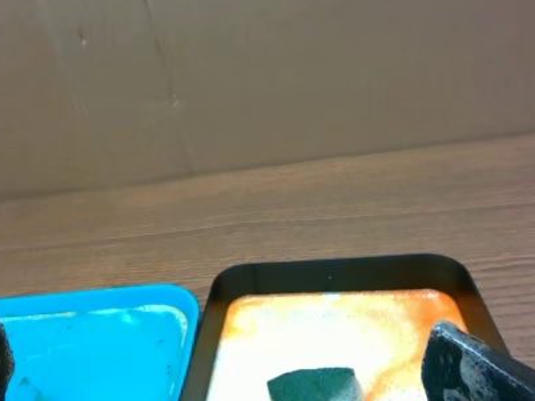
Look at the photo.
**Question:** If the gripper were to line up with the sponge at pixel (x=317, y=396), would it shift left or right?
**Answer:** right

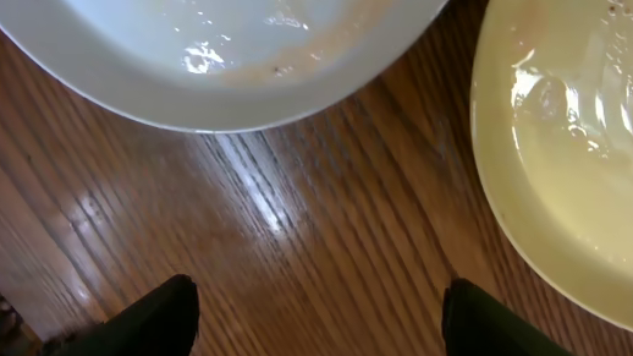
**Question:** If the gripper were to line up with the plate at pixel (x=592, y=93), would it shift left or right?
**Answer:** right

